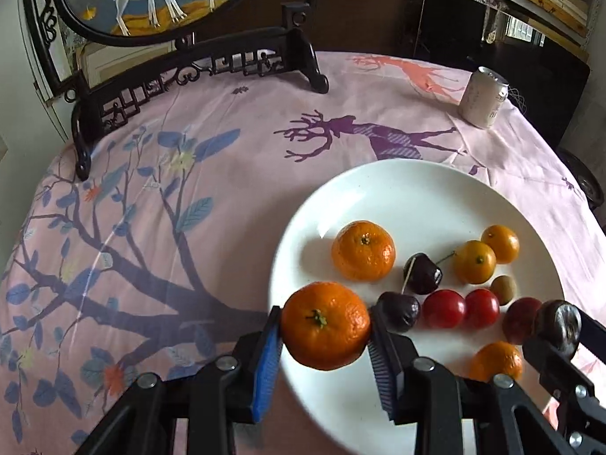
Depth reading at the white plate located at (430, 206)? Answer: about 23.8 centimetres
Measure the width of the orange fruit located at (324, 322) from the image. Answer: about 3.7 centimetres
